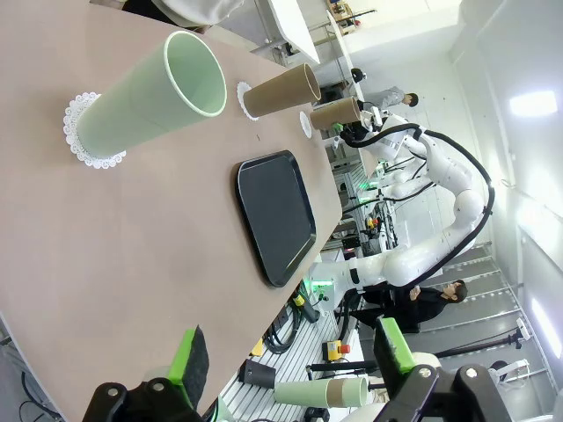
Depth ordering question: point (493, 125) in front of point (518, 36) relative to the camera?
no
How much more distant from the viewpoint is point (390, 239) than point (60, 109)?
261.8 cm
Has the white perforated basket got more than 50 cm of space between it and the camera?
I don't see the white perforated basket anywhere in the frame.
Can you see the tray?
yes
